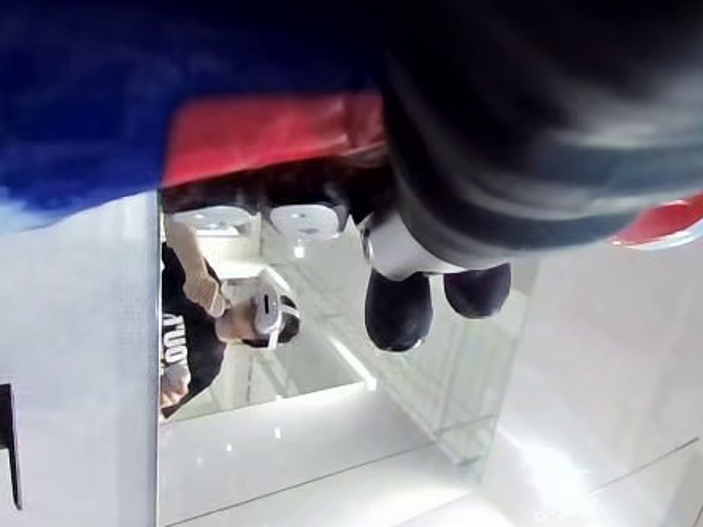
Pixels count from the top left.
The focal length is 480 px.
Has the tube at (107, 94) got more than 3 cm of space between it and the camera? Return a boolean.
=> True
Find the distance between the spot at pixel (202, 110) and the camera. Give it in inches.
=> 2.9 in
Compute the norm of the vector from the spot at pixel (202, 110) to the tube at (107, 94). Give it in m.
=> 0.013 m
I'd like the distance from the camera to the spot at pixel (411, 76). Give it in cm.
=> 6.9 cm
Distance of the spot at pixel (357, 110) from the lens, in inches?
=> 3.1 in
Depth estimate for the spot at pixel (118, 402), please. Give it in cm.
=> 53.2 cm
